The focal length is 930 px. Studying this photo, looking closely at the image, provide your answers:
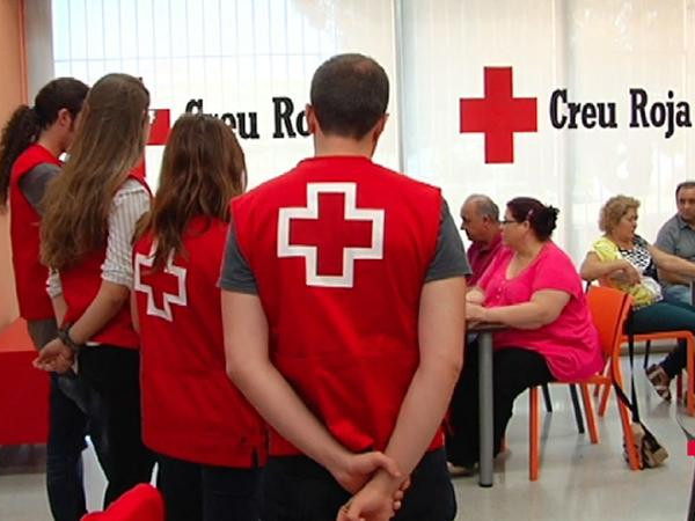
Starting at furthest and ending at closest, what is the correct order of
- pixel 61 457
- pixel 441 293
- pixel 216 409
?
1. pixel 61 457
2. pixel 216 409
3. pixel 441 293

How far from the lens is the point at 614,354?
3.55 meters

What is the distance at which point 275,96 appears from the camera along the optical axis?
4.89m

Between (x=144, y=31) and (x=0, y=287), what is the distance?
1.58 meters

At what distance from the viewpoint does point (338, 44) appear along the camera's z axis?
4.92 m

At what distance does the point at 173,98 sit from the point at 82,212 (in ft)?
10.1

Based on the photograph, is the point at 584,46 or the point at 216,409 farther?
the point at 584,46

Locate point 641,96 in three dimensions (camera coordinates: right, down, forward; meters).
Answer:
(1.61, -0.90, 5.12)

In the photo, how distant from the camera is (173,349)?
1.73m

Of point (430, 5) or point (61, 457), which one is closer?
point (61, 457)

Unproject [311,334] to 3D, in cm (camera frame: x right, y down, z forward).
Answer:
(-5, 10, 128)

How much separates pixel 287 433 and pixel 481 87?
399 cm

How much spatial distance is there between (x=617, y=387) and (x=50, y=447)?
2093mm

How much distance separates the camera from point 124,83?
1.96m

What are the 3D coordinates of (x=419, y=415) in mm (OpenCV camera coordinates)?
(100, 214, 1287)

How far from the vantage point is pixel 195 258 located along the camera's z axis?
170 centimetres

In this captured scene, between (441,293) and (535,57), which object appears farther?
(535,57)

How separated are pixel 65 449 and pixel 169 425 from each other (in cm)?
67

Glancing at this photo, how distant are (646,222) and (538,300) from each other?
216 centimetres

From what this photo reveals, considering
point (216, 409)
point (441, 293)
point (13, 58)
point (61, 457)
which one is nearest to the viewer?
point (441, 293)

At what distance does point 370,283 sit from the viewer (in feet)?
4.15

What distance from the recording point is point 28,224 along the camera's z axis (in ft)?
7.26

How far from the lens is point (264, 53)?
4.87 m
